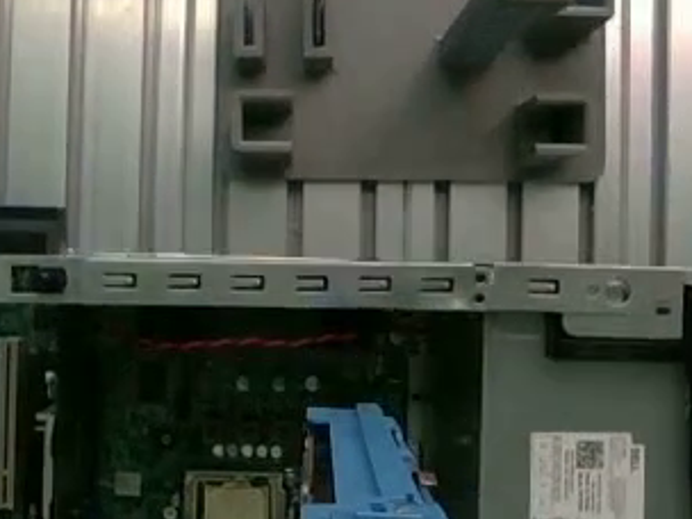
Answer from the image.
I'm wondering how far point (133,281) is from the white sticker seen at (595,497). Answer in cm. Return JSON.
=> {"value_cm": 18}
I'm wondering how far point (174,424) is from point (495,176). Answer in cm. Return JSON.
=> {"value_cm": 21}
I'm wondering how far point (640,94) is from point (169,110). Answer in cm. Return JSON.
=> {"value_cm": 26}
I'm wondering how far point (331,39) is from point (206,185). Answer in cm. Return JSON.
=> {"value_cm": 10}
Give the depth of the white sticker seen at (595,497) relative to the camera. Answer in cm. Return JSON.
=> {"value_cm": 33}
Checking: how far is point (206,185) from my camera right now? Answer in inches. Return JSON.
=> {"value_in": 19}
